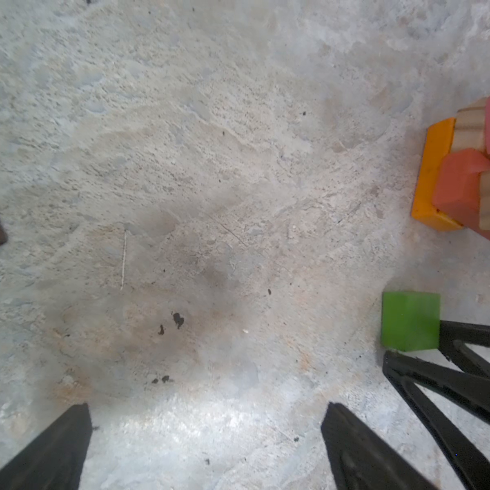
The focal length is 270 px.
Turning the photo 90 degrees so its right edge becomes the bottom, would the flat orange wooden slab at (x=431, y=178) be below or above the gripper?
a) below b) above
Answer: a)
After mirroring the image left-to-right, is the red-orange wooden block at (x=457, y=187) on the left or right side?
a) right b) left
Answer: b)
